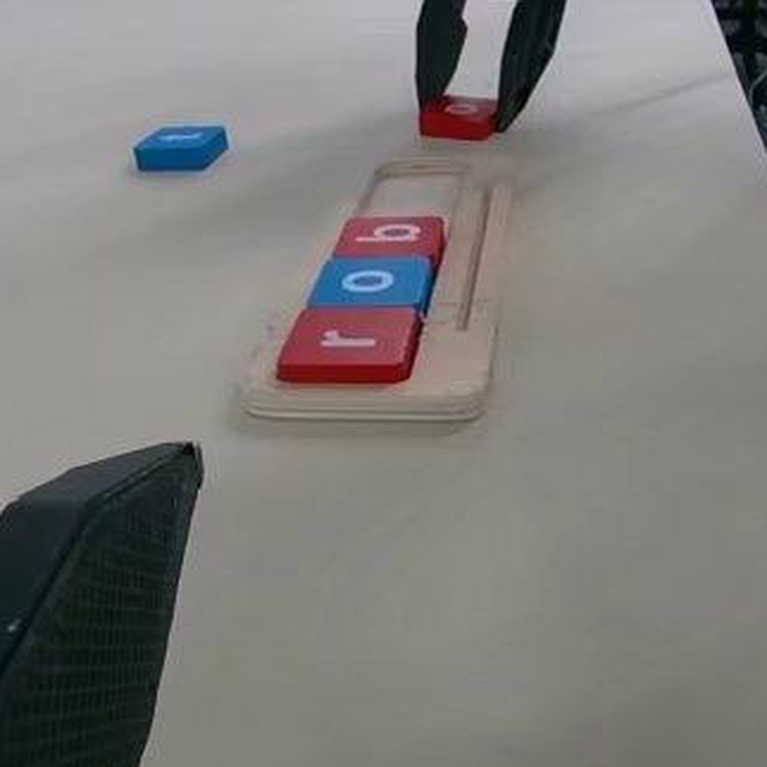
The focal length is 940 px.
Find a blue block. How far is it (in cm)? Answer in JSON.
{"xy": [177, 148], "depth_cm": 37.7}
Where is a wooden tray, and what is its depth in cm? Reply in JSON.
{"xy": [446, 387], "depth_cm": 22.2}
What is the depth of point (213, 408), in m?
0.235
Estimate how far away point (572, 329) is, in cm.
25.8
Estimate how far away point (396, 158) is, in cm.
37.5
